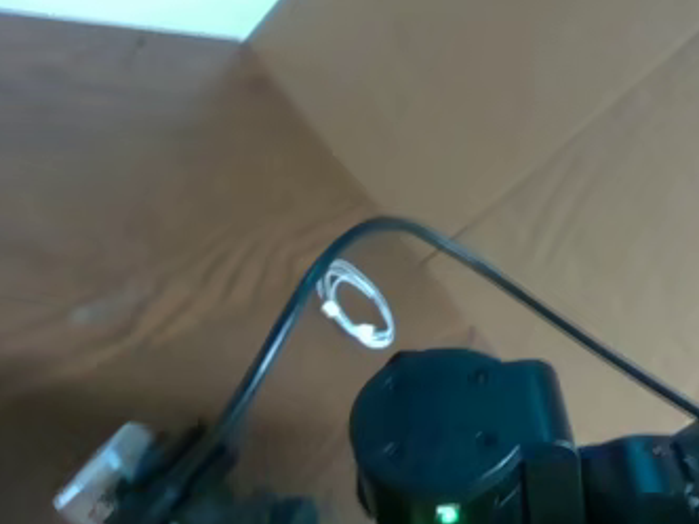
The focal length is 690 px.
Input: Could you estimate how far the spot at [314, 421] is from the camera, in inches? Digits only.
Output: 25.0
Input: I want to know how far the spot at [607, 83] is from the spot at [508, 259]. Use inches. Digits only.
Output: 10.1
Input: how much further back is the spot at [508, 259] compared to the spot at [329, 388]
Use inches. Digits only.
Output: 8.2
Input: Does the gap between the lens and the spot at [158, 68] exceed 14 inches?
Output: yep
Input: Give me the depth of the spot at [188, 51]. Use inches. Digits only.
Output: 35.6
Input: Checking: how far is the spot at [158, 68] from the spot at [628, 344], in inches? Digits only.
Output: 25.8
